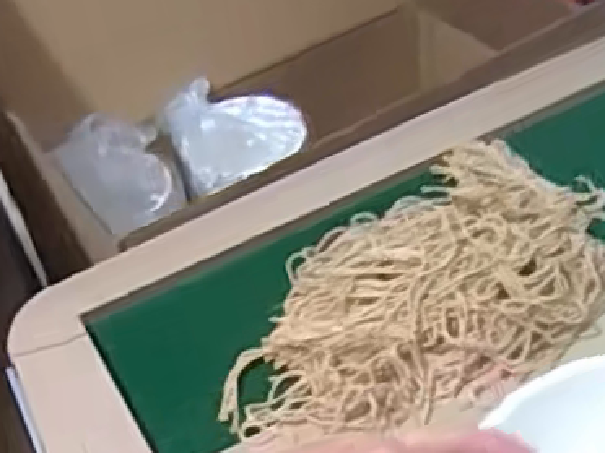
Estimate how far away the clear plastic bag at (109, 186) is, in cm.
114.2
